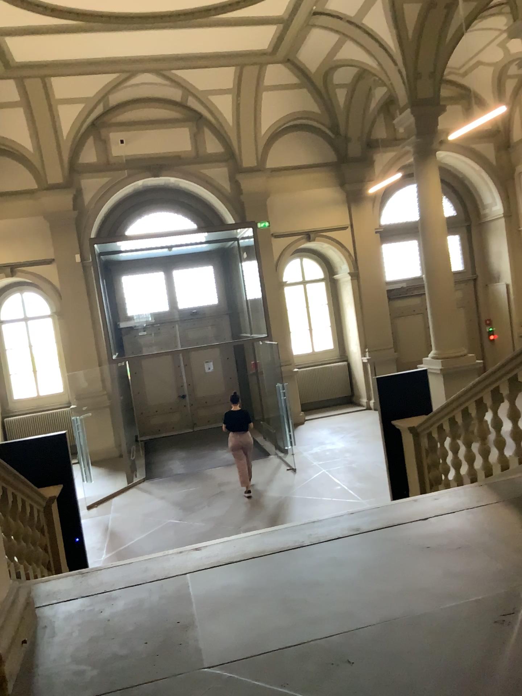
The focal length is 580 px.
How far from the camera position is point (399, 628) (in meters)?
2.63

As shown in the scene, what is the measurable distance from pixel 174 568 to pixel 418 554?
148cm

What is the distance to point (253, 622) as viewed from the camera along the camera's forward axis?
2844 millimetres

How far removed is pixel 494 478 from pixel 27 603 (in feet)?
10.6

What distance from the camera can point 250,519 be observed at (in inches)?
188

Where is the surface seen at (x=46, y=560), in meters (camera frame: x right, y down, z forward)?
(-1.59, 1.58, 4.27)

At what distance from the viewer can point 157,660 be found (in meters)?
2.66

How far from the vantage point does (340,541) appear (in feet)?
12.1

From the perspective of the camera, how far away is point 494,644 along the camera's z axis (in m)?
2.43

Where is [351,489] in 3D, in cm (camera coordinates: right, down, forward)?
(76, 123, 497)

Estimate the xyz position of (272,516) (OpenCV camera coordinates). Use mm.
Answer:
(80, 1394, 4738)

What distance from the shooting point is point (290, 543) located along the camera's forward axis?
3719 mm

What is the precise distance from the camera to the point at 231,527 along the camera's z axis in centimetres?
473

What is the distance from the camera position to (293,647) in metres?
2.60
